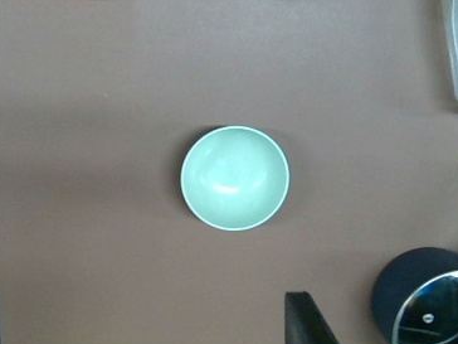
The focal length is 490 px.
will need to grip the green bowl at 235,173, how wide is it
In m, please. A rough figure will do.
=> ~0.14 m.
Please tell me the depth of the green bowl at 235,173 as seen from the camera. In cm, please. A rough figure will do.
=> ~65 cm.
